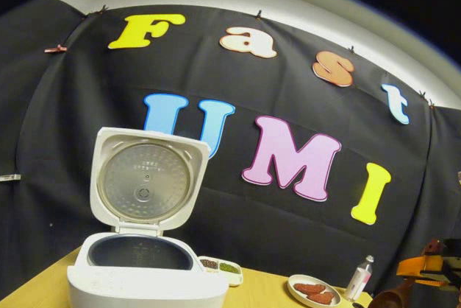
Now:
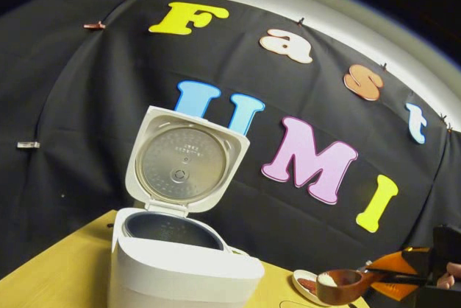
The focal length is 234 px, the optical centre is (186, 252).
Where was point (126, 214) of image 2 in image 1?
[92, 241]
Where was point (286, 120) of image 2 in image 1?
[259, 120]
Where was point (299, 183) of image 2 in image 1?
[284, 184]
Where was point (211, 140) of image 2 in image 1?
[170, 153]
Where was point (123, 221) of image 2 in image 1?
[88, 248]
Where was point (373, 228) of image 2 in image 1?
[370, 219]
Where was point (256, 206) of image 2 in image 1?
[242, 214]
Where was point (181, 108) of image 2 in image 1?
[150, 123]
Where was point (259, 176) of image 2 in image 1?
[240, 182]
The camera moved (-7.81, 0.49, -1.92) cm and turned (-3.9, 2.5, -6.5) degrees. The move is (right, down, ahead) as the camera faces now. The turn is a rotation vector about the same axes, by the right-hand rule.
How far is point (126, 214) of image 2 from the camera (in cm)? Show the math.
In image 1: (92, 241)
Lens distortion: too large to triangulate
Depth: about 47.4 cm
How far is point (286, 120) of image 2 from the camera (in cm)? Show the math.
In image 1: (259, 120)
Lens distortion: too large to triangulate
Depth: about 67.8 cm
